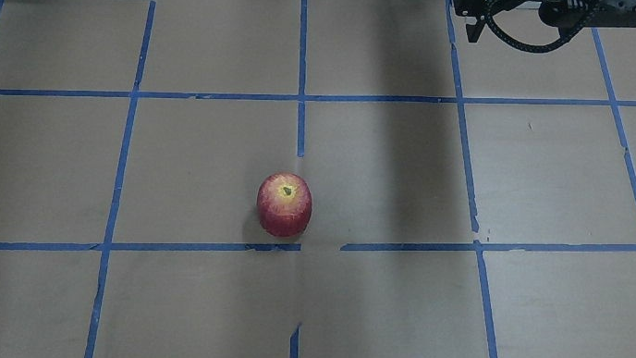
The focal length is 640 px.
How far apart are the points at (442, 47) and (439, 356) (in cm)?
48.3
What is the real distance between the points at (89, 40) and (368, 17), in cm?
44.3
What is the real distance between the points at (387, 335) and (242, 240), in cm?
22.5
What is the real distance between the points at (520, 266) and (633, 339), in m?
0.161
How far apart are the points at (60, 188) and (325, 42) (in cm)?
44.7
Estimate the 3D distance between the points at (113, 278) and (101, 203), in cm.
10.8
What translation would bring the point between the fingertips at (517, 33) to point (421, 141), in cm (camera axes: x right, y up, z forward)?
-5.5, -9.9, 32.5
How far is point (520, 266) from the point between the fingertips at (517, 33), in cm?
36.5
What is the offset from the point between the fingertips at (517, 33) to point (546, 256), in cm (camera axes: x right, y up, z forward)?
10.4, -25.4, 24.8
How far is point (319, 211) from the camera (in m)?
0.882
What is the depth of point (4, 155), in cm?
90.1
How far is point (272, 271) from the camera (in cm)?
83.7
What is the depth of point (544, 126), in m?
0.967
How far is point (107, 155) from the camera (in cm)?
90.9
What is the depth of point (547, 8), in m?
0.448
